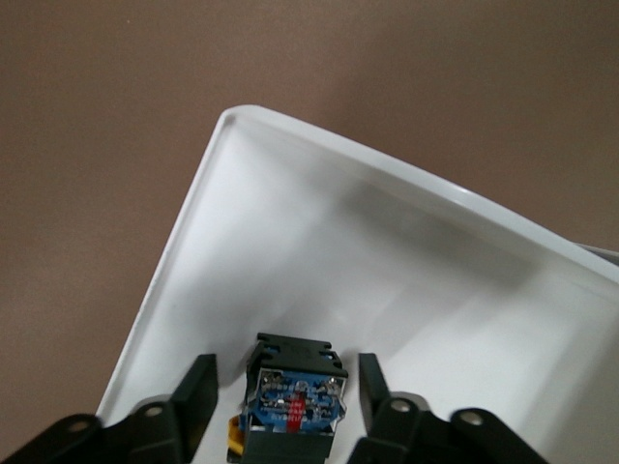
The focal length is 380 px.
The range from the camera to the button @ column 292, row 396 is 13.6 centimetres.
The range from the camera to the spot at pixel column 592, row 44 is 31.5 centimetres.
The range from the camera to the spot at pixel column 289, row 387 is 13.6 centimetres.
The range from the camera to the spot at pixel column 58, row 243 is 27.2 centimetres.
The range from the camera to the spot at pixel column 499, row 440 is 9.5 centimetres.
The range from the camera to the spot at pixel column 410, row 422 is 10.5 centimetres.
